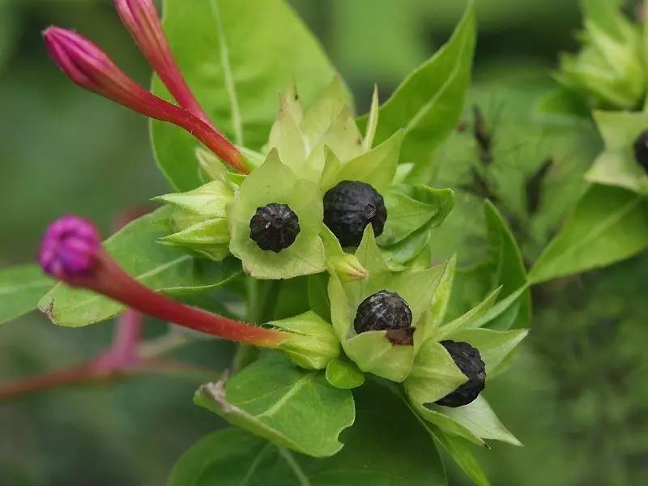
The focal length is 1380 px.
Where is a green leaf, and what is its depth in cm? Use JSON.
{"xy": [143, 270], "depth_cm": 18.4}
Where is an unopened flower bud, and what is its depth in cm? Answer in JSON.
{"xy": [119, 286], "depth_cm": 15.0}
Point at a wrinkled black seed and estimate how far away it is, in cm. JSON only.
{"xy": [469, 370], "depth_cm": 17.1}
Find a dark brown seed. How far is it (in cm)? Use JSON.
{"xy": [274, 227], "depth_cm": 16.9}
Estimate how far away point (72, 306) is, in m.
0.18
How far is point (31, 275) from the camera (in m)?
0.21
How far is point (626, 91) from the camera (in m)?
0.22
